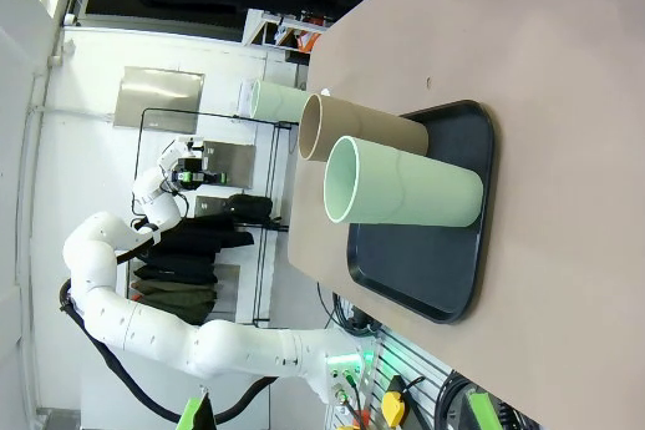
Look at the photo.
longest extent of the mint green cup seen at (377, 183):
17 cm
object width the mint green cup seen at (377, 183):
7 cm
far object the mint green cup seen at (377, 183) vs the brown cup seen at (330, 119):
The brown cup
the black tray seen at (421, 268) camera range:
58 cm
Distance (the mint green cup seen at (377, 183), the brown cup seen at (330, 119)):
15 cm
